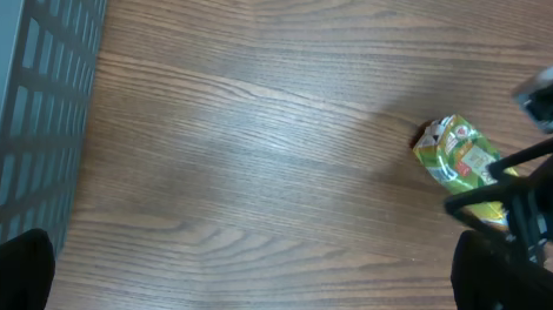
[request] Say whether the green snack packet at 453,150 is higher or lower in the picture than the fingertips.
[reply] In the picture, the green snack packet at 453,150 appears higher than the fingertips.
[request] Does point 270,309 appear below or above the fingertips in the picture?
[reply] Point 270,309 appears below the fingertips in the picture.
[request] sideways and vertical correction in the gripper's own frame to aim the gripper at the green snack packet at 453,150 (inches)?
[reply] Move the gripper 8.6 inches to the right and 5.5 inches down.
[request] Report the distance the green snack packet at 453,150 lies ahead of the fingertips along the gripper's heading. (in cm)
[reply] 27.7 centimeters along the approach axis.
